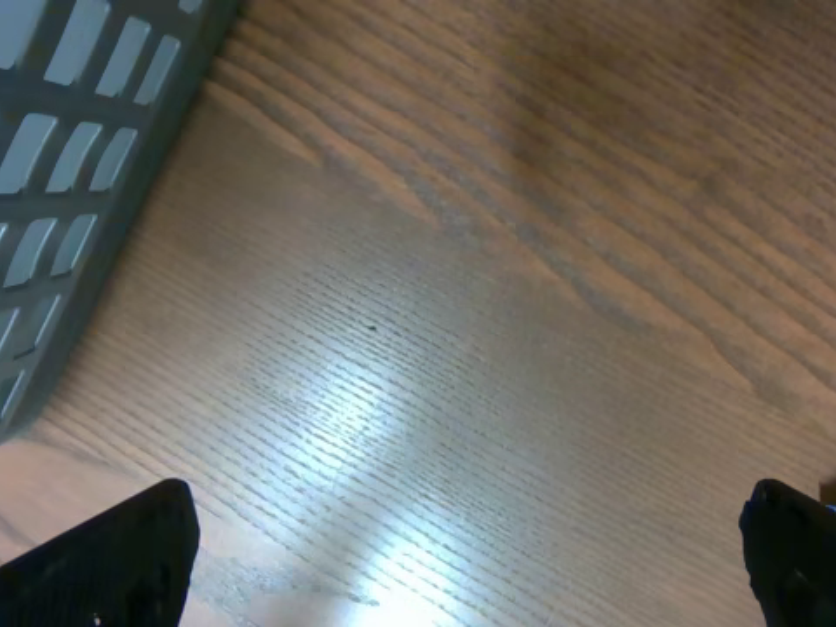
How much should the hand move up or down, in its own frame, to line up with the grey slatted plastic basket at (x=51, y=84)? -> It's 61 millimeters up in the gripper's frame.
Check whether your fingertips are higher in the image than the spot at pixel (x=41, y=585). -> Yes.
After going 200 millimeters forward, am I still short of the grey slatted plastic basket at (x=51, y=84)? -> No
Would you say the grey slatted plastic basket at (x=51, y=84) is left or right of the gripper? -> Looks like left.
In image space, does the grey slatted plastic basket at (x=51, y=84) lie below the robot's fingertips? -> No.
